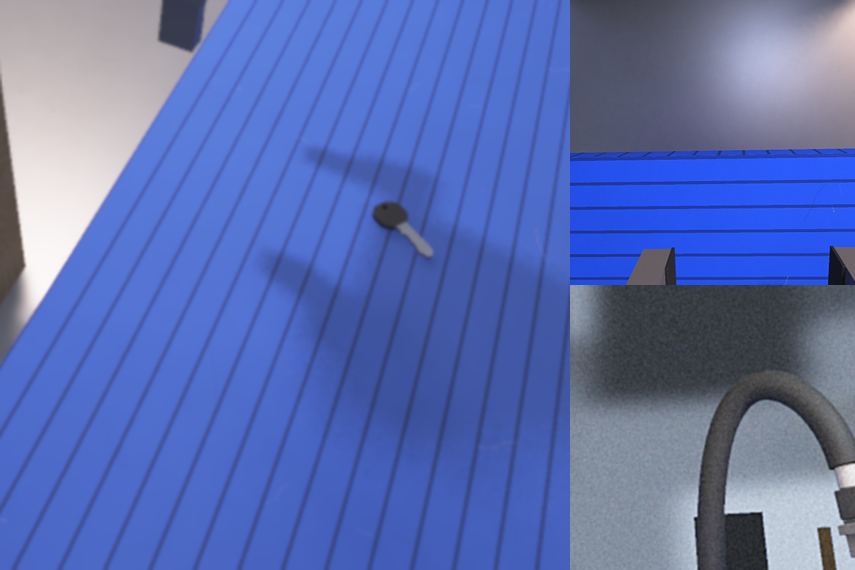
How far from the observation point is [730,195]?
25.5cm

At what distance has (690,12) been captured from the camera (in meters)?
0.853

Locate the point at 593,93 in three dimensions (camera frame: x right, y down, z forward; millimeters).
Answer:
(-315, -130, 899)

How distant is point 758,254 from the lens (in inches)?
10.19

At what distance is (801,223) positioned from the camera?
253 mm

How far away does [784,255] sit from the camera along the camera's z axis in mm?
257

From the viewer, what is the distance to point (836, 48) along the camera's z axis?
0.833 metres

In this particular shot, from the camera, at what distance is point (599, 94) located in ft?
2.944

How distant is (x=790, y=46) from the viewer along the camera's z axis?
33.14 inches

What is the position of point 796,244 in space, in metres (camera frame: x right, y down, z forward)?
(0.066, 0.079, 0.255)

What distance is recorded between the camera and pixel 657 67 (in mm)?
876

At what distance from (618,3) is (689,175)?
0.753 meters

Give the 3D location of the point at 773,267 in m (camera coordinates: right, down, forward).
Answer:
(0.048, 0.098, 0.259)
